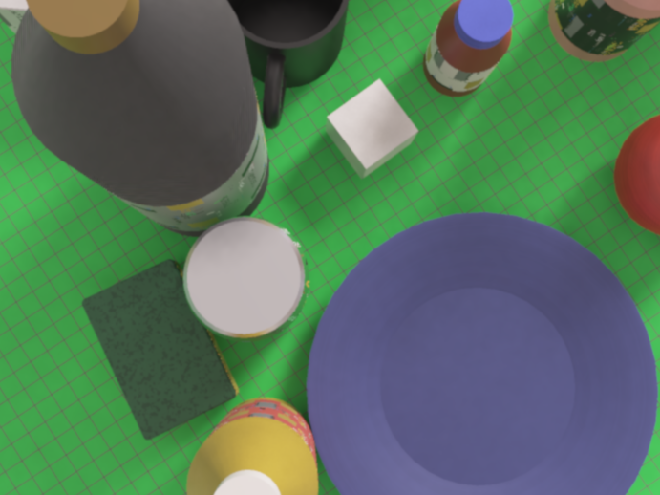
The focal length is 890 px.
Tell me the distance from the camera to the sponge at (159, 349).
20.8 inches
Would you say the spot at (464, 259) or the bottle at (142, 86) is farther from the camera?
the spot at (464, 259)
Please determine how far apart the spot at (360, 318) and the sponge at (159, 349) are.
4.8 inches
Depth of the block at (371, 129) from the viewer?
20.9 inches
